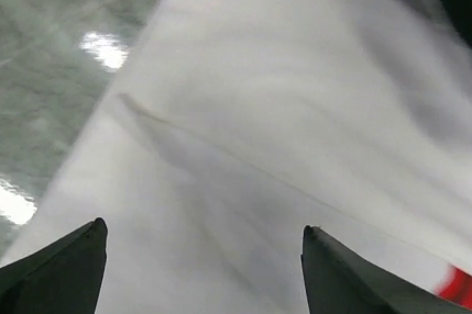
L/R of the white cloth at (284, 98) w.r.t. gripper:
right
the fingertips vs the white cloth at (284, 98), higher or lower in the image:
lower
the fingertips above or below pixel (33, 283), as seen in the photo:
above
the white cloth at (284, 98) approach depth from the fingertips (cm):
10
